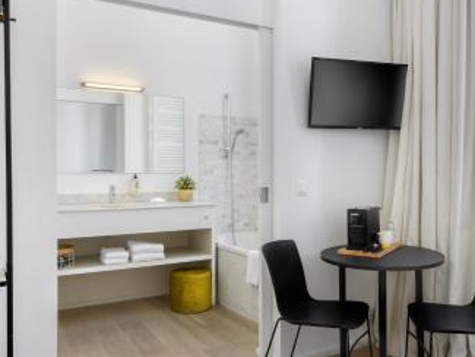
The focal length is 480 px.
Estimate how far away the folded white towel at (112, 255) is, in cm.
377.3
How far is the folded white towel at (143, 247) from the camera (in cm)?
389.5
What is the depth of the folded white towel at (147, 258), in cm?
388.5
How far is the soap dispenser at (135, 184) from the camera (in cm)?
421.1
